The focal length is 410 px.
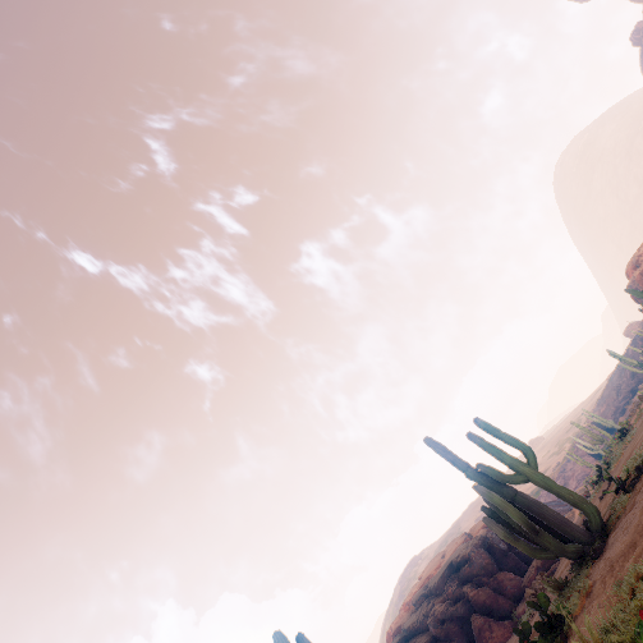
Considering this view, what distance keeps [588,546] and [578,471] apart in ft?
192

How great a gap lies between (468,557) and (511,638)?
14.0 ft

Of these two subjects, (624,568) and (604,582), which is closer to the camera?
(624,568)

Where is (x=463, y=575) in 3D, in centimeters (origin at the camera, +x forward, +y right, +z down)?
(1733, 641, 1130)

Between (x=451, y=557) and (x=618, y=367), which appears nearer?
(x=451, y=557)

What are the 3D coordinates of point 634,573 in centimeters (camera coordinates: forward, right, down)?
(342, 283, 226)

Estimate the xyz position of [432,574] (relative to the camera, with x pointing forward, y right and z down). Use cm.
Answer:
(2113, 614, 1365)

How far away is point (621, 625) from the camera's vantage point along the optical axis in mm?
2595

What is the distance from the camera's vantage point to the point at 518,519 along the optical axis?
7.42 meters

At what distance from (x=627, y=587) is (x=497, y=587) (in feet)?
52.0

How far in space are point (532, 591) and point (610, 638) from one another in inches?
504

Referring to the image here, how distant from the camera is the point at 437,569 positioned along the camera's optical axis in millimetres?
21233

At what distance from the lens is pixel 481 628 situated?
14.9 meters

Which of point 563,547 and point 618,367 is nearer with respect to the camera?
point 563,547

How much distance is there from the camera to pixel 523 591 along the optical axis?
15.1m

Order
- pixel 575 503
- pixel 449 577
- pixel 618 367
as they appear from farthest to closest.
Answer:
pixel 618 367 → pixel 449 577 → pixel 575 503

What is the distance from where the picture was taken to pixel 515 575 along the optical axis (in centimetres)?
1600

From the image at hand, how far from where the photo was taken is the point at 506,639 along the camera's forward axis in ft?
46.0

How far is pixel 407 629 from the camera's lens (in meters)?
18.5

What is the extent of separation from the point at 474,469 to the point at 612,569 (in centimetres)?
430

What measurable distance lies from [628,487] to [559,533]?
1.74 metres

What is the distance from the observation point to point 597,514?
7322 millimetres

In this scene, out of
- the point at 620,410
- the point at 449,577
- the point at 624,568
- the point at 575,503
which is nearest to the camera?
the point at 624,568
